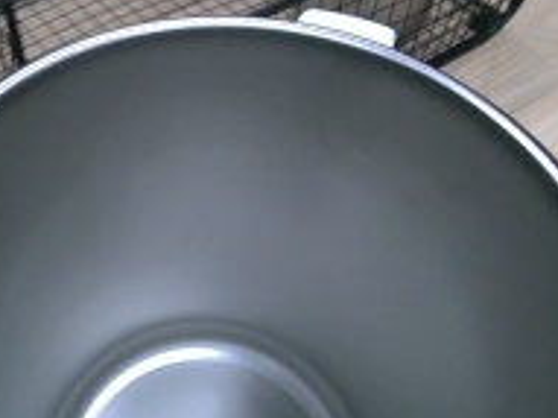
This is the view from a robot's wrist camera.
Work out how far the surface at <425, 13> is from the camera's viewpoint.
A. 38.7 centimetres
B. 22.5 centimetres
A
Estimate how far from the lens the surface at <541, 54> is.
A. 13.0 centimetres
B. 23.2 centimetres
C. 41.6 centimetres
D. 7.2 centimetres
C
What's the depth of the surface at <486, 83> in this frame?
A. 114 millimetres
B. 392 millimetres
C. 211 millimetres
B
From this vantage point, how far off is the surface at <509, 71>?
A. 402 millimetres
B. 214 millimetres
A
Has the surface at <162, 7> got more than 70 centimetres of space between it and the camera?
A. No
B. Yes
A
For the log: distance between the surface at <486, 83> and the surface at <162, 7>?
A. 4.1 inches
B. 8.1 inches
B
